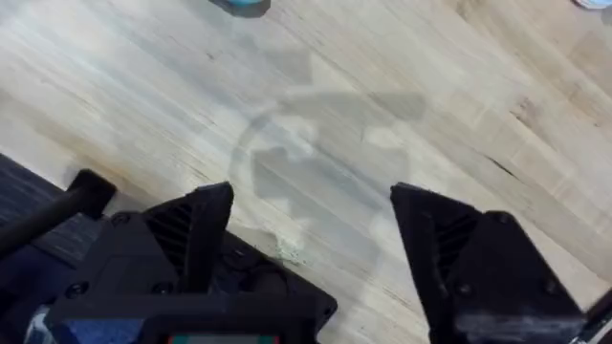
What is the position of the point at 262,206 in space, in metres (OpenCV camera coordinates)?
(-0.061, 0.051, 0.446)

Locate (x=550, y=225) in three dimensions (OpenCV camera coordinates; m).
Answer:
(0.328, 0.081, 0.477)

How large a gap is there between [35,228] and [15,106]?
17.9 centimetres

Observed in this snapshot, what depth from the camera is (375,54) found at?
41.2 centimetres

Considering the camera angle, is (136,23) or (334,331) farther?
(334,331)

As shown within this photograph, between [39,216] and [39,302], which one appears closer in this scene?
[39,216]

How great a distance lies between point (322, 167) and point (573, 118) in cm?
32.6

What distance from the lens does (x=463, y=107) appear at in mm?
432

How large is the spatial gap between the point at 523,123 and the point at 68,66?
0.549 metres

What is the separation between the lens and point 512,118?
440 mm

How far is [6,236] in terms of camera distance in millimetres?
284

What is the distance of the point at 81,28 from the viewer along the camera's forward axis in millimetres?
387

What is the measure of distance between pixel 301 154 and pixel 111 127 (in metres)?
0.227

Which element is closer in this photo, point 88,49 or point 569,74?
point 88,49

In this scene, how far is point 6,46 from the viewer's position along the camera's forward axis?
38.6 cm

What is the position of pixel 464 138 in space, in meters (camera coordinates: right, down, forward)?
(0.194, -0.037, 0.441)

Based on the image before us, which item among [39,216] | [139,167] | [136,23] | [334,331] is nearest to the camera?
[39,216]

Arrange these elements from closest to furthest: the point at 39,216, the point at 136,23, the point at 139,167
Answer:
1. the point at 39,216
2. the point at 136,23
3. the point at 139,167

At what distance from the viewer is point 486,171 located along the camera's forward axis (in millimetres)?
453

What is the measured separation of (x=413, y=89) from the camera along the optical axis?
1.390 feet

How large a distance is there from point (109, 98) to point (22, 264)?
235mm

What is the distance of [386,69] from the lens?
416 mm

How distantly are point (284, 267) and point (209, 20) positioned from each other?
1.041 feet
